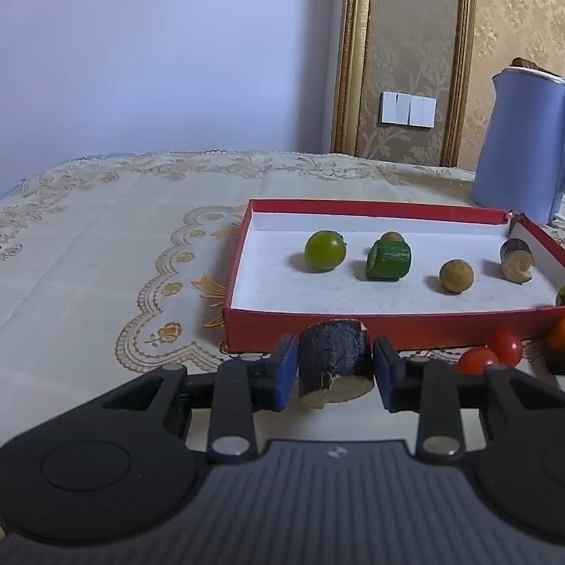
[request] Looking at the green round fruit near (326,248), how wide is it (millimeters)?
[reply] roughly 35 mm
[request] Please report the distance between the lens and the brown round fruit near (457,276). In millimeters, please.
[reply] roughly 287 mm
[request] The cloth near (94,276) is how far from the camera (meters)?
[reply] roughly 0.267 m
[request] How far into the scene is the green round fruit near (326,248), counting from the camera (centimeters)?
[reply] roughly 29.6 cm
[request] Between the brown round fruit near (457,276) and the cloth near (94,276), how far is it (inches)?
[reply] roughly 12.5 in
